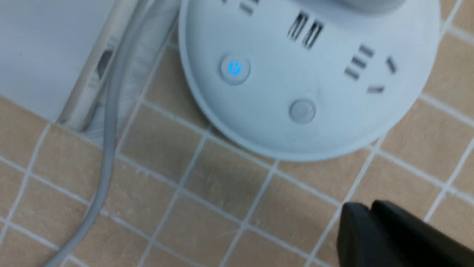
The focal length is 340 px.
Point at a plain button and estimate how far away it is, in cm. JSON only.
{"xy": [303, 111], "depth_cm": 17.6}
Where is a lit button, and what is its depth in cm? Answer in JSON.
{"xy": [235, 69], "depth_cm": 17.5}
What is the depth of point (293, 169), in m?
0.21
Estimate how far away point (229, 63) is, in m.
0.17
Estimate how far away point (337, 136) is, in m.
0.18
